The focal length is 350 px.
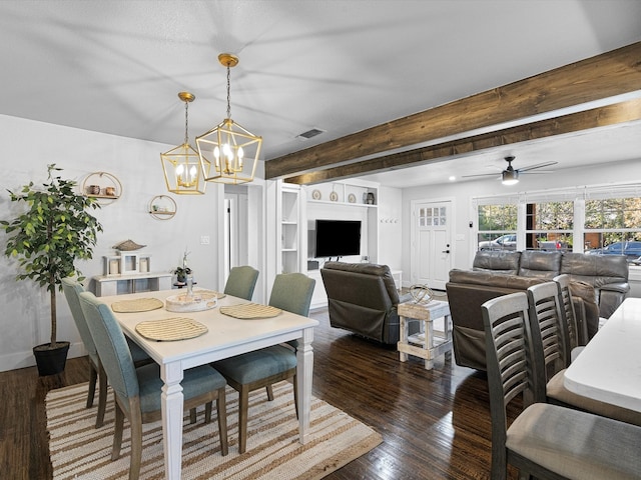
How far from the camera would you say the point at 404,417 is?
2482 millimetres

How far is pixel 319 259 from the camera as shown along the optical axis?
6.63 metres

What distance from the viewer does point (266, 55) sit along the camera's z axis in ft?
7.27

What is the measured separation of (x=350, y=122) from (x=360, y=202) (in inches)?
155

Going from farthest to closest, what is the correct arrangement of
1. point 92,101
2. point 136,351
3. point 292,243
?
point 292,243
point 92,101
point 136,351

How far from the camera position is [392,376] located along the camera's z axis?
3.20 meters

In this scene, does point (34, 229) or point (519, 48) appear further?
point (34, 229)

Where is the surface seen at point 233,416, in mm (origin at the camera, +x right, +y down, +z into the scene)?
(-617, 1260, 2490)

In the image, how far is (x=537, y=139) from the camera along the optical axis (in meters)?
3.17

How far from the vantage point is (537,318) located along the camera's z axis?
157cm

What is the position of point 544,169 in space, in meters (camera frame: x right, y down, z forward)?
(3.90, -1.23, 6.08)

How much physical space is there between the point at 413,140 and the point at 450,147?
73cm

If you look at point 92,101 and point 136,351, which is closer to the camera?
point 136,351

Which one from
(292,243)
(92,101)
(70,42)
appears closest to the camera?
(70,42)

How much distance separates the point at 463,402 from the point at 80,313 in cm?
279

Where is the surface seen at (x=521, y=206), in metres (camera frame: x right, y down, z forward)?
(3.89, -0.65, 6.76)

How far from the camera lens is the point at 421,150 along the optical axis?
4.09 meters

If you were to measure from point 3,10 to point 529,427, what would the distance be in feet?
10.1

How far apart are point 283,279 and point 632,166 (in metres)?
5.99

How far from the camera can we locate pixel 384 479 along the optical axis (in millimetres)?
1858

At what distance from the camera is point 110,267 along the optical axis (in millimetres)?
3791

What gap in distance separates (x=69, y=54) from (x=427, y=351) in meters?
3.63

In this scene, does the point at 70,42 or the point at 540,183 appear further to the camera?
the point at 540,183
